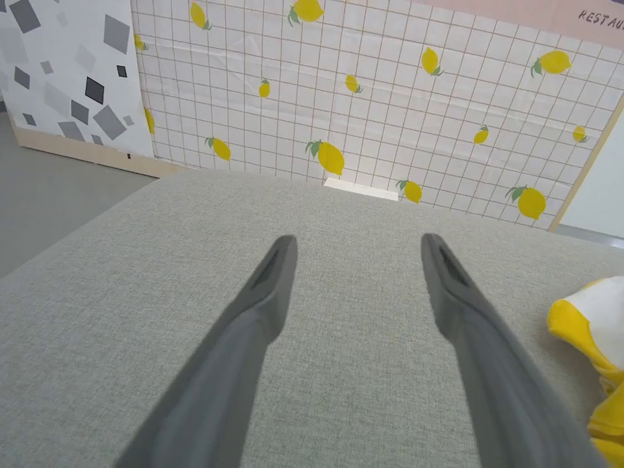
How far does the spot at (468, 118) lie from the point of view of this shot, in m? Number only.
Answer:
0.761
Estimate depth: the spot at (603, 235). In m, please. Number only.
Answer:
0.989
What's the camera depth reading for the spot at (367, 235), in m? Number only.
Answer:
0.322
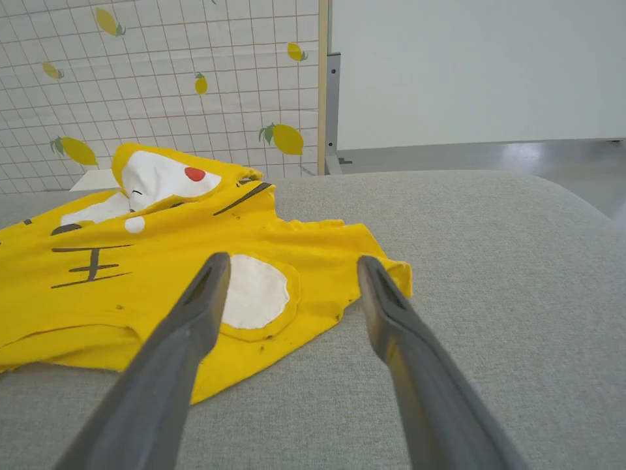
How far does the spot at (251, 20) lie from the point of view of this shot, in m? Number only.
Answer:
0.672
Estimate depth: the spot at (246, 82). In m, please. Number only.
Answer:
0.752
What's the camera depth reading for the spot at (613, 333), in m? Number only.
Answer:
0.241
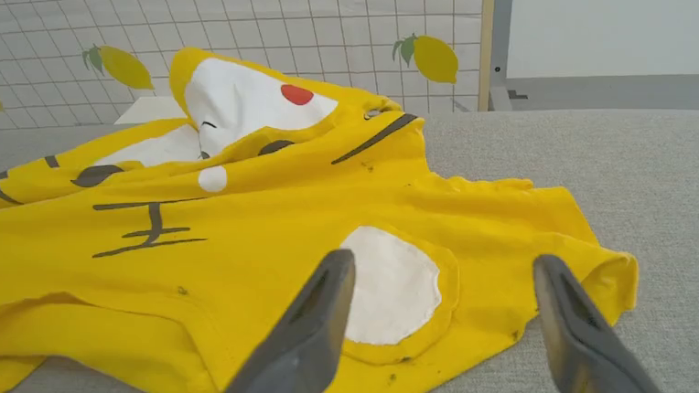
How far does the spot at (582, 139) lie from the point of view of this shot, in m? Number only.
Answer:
0.311
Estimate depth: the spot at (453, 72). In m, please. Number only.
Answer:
0.822
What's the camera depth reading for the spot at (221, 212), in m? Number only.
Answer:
0.271
